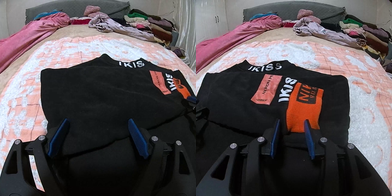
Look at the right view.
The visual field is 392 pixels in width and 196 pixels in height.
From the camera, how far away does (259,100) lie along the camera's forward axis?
0.492ft

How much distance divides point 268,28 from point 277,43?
0.869 metres

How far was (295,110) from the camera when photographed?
129mm

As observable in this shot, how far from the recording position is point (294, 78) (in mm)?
185

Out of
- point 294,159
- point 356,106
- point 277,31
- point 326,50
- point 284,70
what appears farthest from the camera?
point 277,31

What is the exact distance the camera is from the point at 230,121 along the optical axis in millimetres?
117

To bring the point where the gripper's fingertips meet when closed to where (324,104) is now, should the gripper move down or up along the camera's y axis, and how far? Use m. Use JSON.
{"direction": "up", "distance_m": 0.028}

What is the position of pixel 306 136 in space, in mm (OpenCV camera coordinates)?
(14, 42, 96)

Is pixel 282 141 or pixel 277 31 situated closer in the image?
pixel 282 141

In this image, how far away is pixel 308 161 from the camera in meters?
0.094

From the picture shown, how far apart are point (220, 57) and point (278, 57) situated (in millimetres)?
447

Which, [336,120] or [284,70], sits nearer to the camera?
[336,120]

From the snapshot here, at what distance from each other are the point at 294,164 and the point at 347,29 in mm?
1701

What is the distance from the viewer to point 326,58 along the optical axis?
0.994ft

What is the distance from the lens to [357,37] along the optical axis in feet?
3.029

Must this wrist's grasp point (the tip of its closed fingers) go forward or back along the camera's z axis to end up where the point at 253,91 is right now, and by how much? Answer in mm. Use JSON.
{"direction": "forward", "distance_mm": 35}

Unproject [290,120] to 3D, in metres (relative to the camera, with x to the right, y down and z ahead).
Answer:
(-0.004, 0.030, 0.120)

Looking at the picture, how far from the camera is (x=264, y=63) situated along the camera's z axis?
271 mm

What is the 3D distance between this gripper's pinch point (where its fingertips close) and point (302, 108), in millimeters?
27

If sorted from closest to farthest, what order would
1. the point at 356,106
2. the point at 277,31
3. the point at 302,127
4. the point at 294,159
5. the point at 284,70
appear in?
the point at 294,159
the point at 302,127
the point at 356,106
the point at 284,70
the point at 277,31

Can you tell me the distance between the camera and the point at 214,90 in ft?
0.498

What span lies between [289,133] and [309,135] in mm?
39

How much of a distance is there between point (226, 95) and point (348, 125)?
8.73 inches

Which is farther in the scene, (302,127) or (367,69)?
(367,69)

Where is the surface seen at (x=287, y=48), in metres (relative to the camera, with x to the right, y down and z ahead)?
(-0.030, -0.218, 0.361)

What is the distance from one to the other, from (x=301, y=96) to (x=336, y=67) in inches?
7.57

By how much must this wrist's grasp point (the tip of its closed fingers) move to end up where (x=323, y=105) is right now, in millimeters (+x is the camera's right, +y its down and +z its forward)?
(48, -26, 13)
